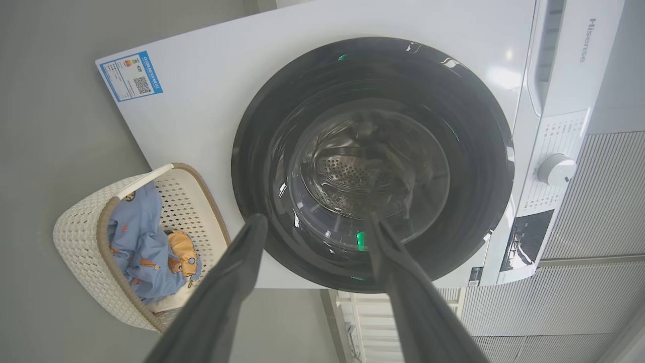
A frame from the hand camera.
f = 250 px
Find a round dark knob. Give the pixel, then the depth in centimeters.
not in frame

